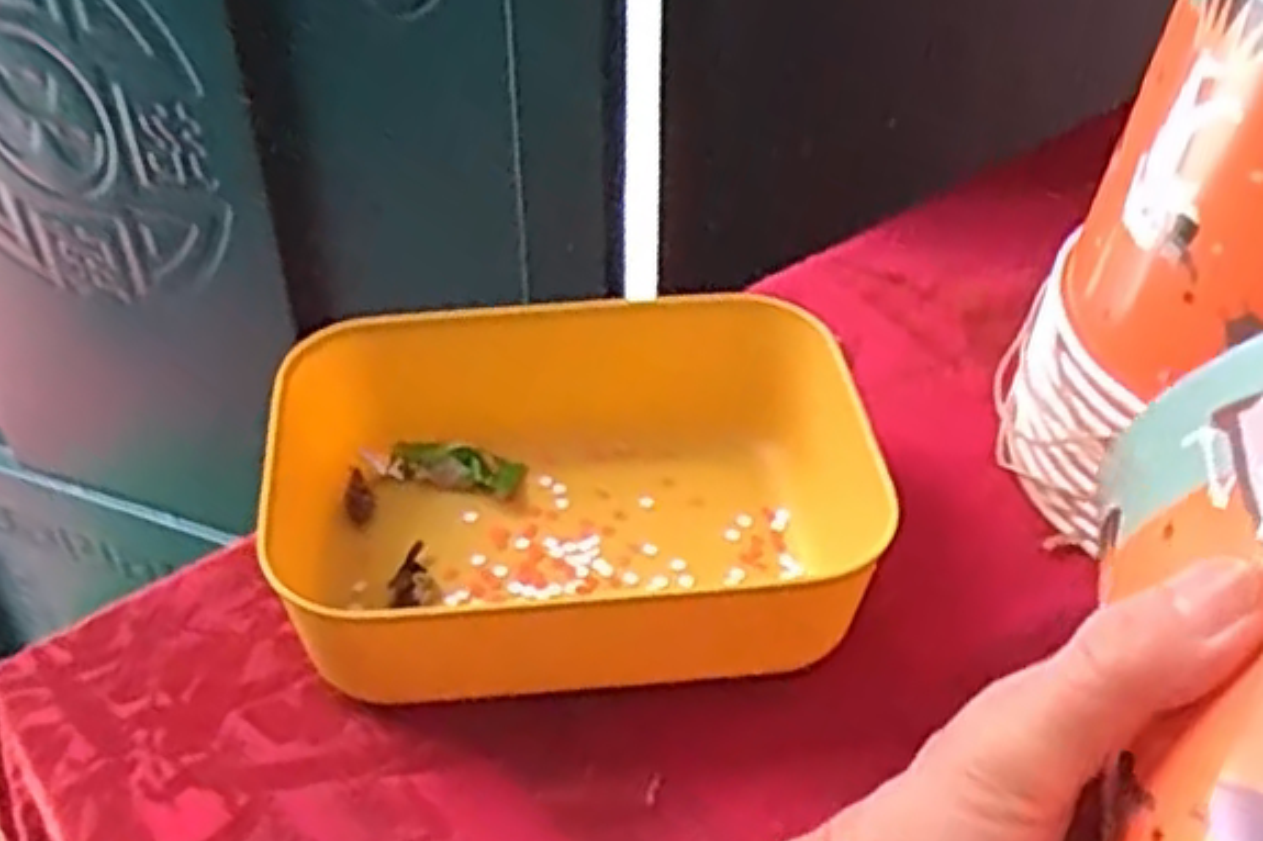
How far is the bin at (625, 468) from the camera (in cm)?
43.7
